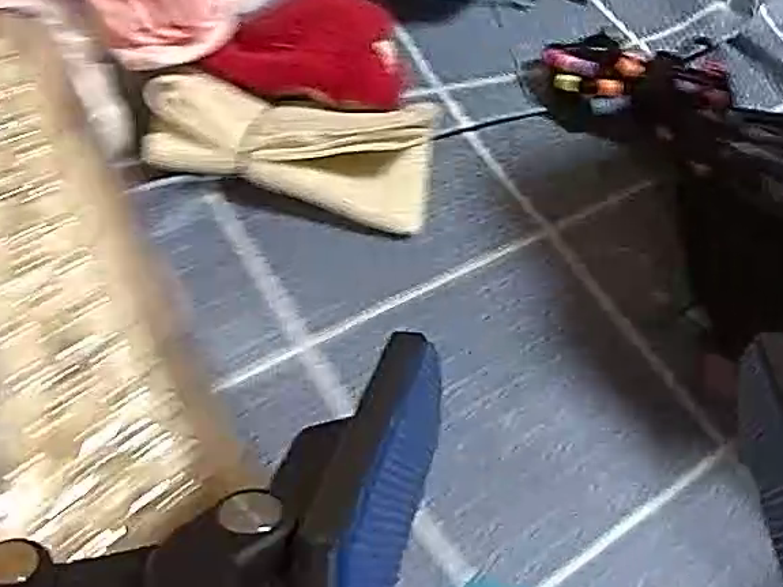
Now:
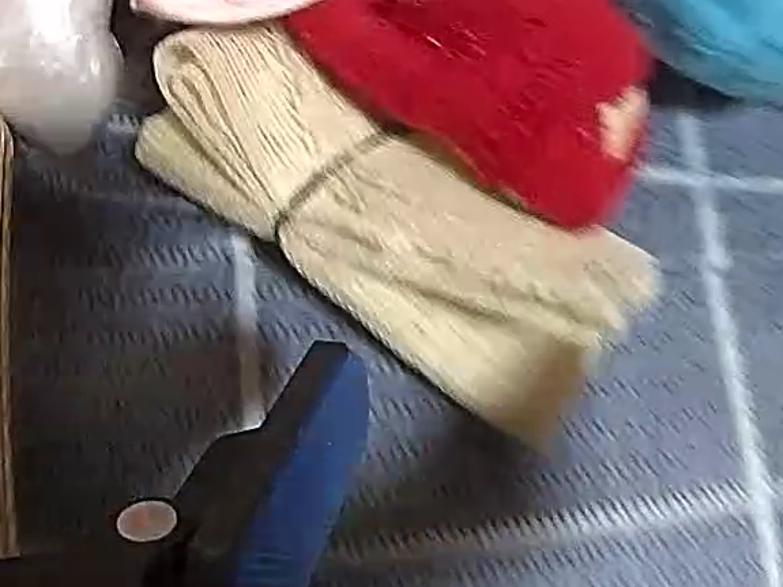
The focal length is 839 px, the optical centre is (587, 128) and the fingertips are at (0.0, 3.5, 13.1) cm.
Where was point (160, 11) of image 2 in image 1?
[153, 65]
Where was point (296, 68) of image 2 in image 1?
[216, 83]
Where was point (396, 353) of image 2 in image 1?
[321, 205]
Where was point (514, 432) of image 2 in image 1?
[397, 226]
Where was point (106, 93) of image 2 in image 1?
[124, 126]
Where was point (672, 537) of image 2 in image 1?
[509, 265]
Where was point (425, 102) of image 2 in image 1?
[289, 75]
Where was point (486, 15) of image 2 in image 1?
[301, 26]
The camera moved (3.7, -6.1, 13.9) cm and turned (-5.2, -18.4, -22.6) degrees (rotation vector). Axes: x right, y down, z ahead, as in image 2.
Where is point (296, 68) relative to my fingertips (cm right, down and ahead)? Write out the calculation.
Same point in image 1: (216, 83)
Lens distortion: too large to triangulate
Depth by eye ≈ 15.4 cm
Right of the camera ≈ -5.6 cm
Down from the camera ≈ -1.1 cm
From the fingertips = (right, down, depth) - fingertips = (-5.6, -1.1, 15.4) - (0.0, 3.5, 13.1) = (-5.6, -4.6, 2.3) cm
Would the fingertips close on that exact spot? no
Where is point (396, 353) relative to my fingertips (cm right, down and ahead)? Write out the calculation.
Same point in image 1: (321, 205)
Lens distortion: small
Without the rotation = (321, 205) rotated by (5.2, 18.4, 22.6) degrees = (598, 77)
Disparity in y = 77 - 353 = -276 px
Pixels from centre = 77 - 128 = -51 px
Depth = (focal length × move down - pixels from centre × move ahead) / disparity = (839 × (-6.1) - (-51) × 13.9) / (-276) = (-5117.9 - (-708.9)) / (-276) = -4409 / (-276) = 16.0 cm
Right of the camera ≈ -3.8 cm
Down from the camera ≈ 4.5 cm
From the fingertips = (right, down, depth) - fingertips = (-3.8, 4.5, 16.0) - (0.0, 3.5, 13.1) = (-3.8, 1.0, 2.9) cm
Would the fingertips close on that exact spot? no
